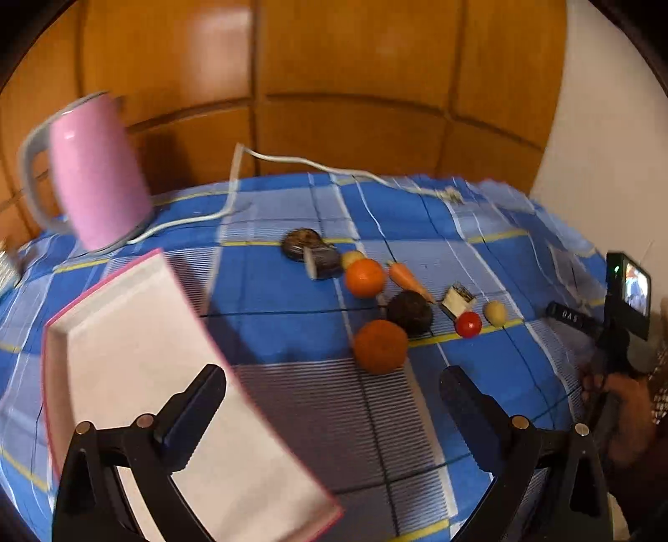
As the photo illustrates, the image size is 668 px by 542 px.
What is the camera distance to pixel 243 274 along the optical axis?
262 millimetres

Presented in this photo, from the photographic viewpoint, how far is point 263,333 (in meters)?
0.214

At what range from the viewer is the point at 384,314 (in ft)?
0.792

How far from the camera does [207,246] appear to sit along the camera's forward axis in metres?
0.288

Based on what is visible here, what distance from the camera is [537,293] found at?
0.924 feet

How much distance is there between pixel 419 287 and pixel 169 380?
250 mm

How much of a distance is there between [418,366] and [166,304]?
0.247m

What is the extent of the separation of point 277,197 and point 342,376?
1.008 feet

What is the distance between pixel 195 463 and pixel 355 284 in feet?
0.664

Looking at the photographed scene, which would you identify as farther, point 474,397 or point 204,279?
point 204,279

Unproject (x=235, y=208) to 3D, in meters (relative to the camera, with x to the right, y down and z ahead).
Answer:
(-0.148, -0.126, 0.358)

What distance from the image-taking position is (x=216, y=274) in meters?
0.258

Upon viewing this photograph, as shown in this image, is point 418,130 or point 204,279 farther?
point 418,130

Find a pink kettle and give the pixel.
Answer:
(98, 171)

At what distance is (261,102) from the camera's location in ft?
1.172

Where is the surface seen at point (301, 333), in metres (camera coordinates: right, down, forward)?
(-0.027, 0.037, 0.219)

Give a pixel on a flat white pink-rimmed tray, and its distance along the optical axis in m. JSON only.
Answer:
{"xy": [138, 334], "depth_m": 0.194}

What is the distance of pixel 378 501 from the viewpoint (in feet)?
0.403

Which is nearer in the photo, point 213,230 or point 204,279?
point 204,279
